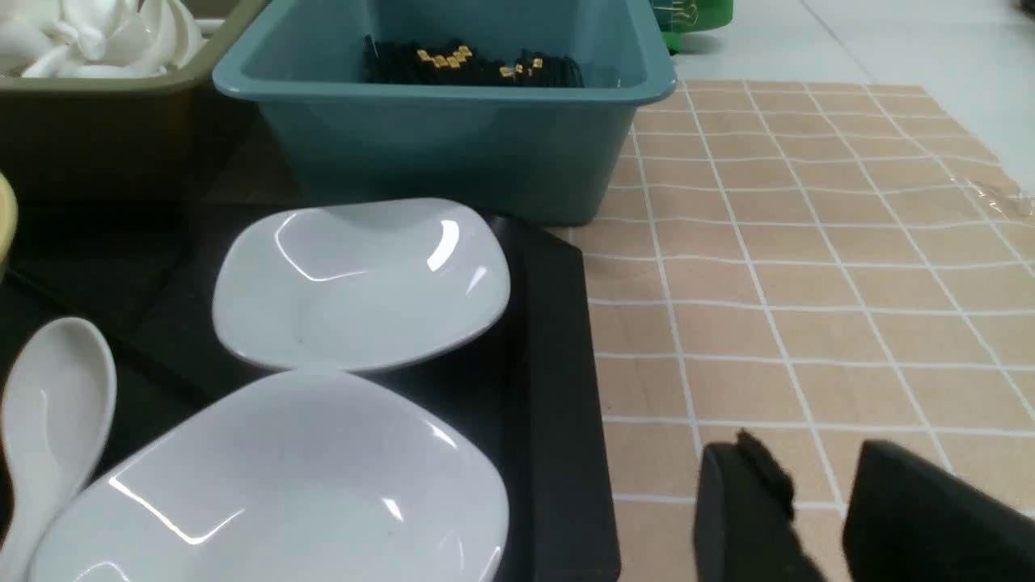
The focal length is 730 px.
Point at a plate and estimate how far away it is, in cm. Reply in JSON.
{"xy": [365, 285], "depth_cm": 37.3}
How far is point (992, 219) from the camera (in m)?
0.45
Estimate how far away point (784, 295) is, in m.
0.39
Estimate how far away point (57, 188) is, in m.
0.41
